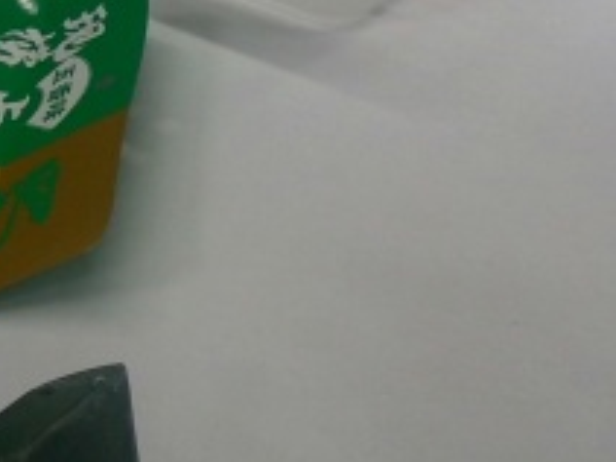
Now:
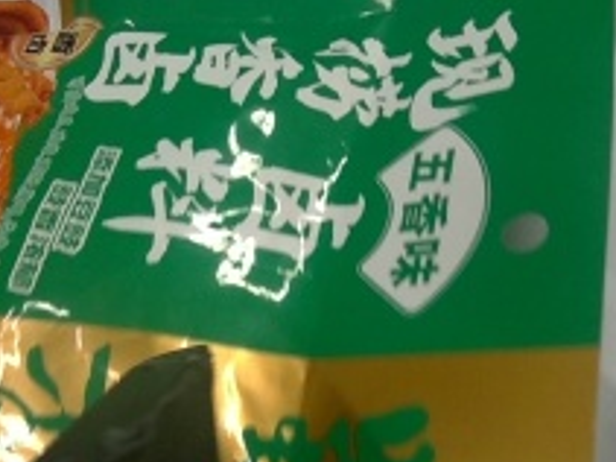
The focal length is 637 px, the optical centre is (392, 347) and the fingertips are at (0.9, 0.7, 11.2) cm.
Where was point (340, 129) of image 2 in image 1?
[14, 70]
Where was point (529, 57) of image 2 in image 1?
[112, 19]
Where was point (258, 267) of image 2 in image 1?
out of view
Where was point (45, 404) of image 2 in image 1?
out of view
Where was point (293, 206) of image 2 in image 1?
out of view
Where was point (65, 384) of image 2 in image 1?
out of view
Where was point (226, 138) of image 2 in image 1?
out of view
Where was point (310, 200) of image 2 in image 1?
out of view
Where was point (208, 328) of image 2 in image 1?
out of view
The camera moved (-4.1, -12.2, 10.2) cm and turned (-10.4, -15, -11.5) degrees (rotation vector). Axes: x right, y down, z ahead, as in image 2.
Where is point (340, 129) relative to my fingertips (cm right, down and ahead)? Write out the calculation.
In image 1: (14, 70)
Lens distortion: small
Corrected for the turn = (14, 70) rotated by (10.4, 15, 11.5) degrees = (257, -98)
Parallax in y = -98 - 129 = -227 px
Pixels from centre = -98 - 347 = -445 px
Depth = (focal length * move down - pixels from centre * move ahead) / parallax = (637 * (-12.2) - (-445) * 10.2) / (-227) = (-7771.4 - (-4539)) / (-227) = -3232.4 / (-227) = 14.2 cm
Right of the camera = (x - centre x) * depth / focal length = (340 - 392) * 14.2 / 637 = -1.2 cm
Down from the camera = (y - centre y) * depth / focal length = (129 - 347) * 14.2 / 637 = -4.9 cm
Offset = (right, down, depth) - fingertips = (-1.2, -4.9, 14.2) - (0.9, 0.7, 11.2) = (-2.1, -5.6, 3.0) cm
Between the fingers? no
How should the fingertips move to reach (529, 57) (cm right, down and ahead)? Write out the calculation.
In image 1: (112, 19)
Lens distortion: small
Corrected for the turn = (112, 19) rotated by (10.4, 15, 11.5) degrees = (356, -152)
Parallax in y = -152 - 57 = -209 px
Pixels from centre = -152 - 347 = -499 px
Depth = (focal length * move down - pixels from centre * move ahead) / parallax = (637 * (-12.2) - (-499) * 10.2) / (-209) = (-7771.4 - (-5089.8)) / (-209) = -2681.6 / (-209) = 12.8 cm
Right of the camera = (x - centre x) * depth / focal length = (529 - 392) * 12.8 / 637 = 2.8 cm
Down from the camera = (y - centre y) * depth / focal length = (57 - 347) * 12.8 / 637 = -5.8 cm
Offset = (right, down, depth) - fingertips = (2.8, -5.8, 12.8) - (0.9, 0.7, 11.2) = (1.9, -6.5, 1.6) cm
Between the fingers? no
